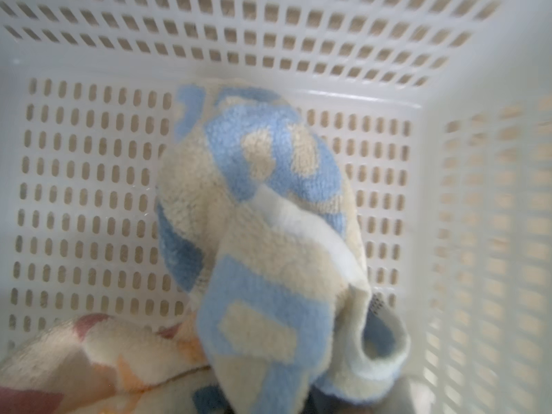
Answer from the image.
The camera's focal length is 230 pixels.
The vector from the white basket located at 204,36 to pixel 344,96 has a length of 9.0 cm.
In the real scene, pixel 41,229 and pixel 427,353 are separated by 25.2 cm, point to point.
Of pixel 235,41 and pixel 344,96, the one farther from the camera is pixel 344,96.
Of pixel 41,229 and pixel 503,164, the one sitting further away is pixel 41,229.
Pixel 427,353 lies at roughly 14.6 cm from the camera.
